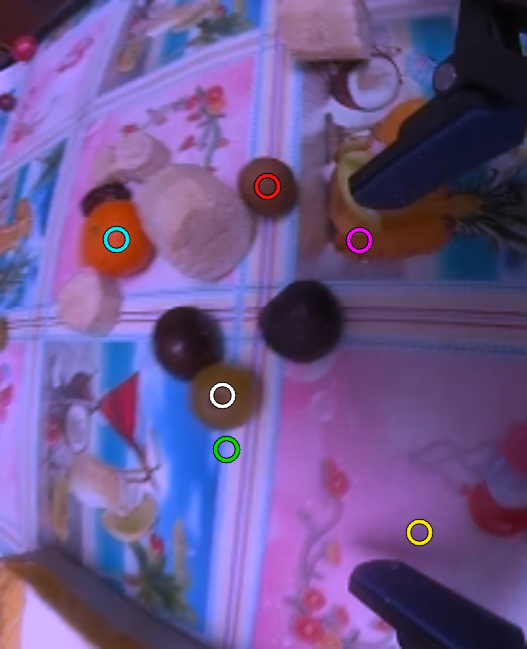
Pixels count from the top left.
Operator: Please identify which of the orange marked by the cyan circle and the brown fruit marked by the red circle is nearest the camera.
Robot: Pretty sure it's the brown fruit.
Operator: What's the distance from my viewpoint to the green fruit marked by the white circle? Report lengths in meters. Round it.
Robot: Depth: 0.13m.
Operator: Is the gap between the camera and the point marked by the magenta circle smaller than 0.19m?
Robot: yes
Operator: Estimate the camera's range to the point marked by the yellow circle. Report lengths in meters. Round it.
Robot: 0.11m, roughly.
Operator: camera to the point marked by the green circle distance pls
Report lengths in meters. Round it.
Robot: Roughly 0.15m.
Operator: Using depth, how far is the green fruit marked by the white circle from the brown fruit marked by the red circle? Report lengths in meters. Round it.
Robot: My estimate is 0.07m.
